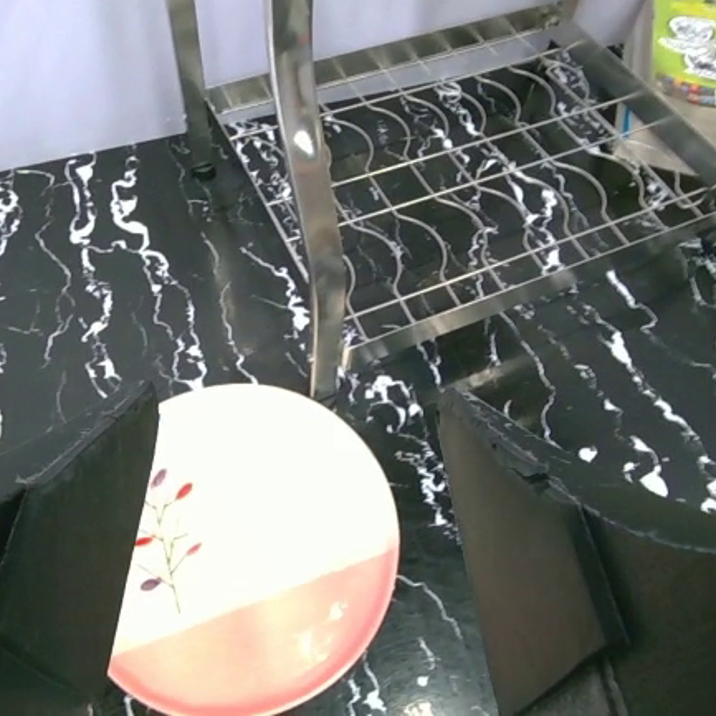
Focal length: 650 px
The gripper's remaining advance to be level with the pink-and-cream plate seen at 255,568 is 64 millimeters.
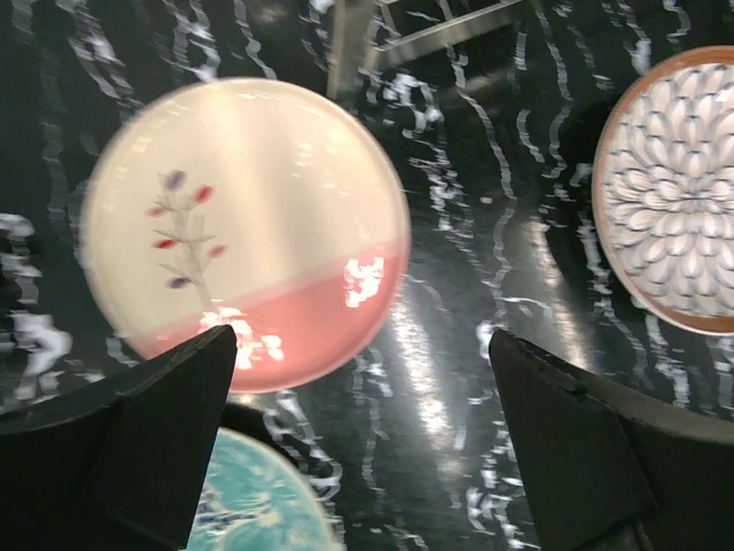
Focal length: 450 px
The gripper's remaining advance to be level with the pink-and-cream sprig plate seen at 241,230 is 141 millimeters.
